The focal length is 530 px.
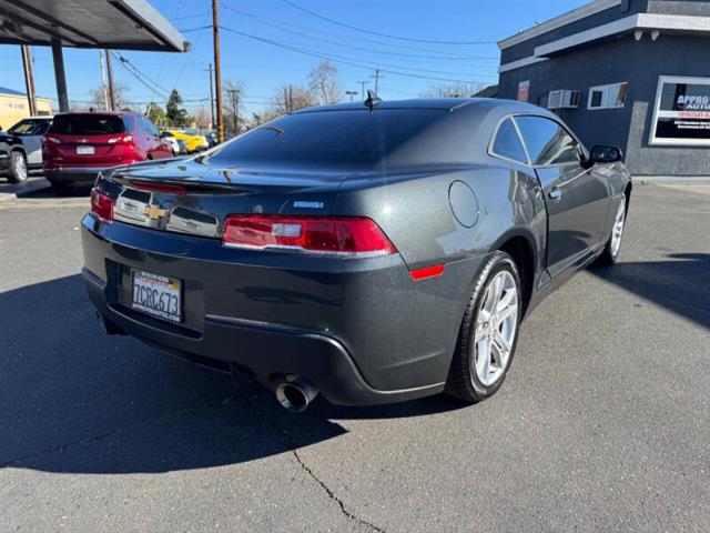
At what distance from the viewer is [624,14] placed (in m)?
14.9

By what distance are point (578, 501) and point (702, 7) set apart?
1682 centimetres

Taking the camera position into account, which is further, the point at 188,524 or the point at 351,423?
the point at 351,423

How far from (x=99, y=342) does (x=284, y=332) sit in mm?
2051

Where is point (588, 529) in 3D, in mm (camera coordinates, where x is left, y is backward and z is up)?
(-842, -1924, -947)

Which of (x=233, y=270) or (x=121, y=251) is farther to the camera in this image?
(x=121, y=251)

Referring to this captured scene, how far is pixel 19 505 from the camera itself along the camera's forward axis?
6.73 ft

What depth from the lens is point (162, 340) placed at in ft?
7.67

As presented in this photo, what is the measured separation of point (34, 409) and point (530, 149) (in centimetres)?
316

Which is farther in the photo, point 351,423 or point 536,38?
point 536,38

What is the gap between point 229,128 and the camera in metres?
72.5

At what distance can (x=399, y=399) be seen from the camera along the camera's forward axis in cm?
226

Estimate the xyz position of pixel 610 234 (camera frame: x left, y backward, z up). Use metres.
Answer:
(-2.44, -5.08, 0.30)

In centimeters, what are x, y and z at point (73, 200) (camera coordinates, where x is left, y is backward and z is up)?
(526, -998, 123)

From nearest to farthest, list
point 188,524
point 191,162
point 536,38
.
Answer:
1. point 188,524
2. point 191,162
3. point 536,38

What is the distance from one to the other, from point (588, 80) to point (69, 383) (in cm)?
1838

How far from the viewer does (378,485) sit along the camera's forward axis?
2.17 metres

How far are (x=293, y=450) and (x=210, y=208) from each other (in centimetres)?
114

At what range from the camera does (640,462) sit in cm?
230

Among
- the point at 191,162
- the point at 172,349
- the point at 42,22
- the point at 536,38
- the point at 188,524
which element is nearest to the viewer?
the point at 188,524

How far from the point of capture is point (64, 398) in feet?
9.24

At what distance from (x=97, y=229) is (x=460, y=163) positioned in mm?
1837

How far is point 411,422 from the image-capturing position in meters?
2.62
